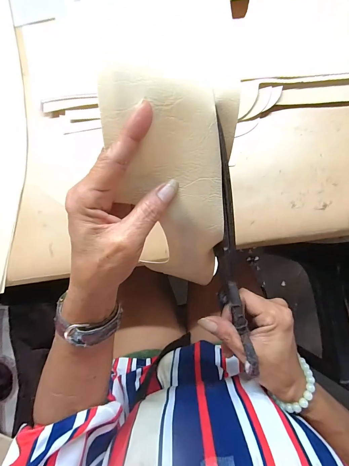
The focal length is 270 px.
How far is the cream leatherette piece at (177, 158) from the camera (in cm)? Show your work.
Endpoints: (168, 72), (168, 275)
True size ≈ 15.0 cm
Apparent size = 275 - 72 = 203 px
Distance = focal length · true size / apparent size = 270 · 15.0 / 203 = 20.0 cm
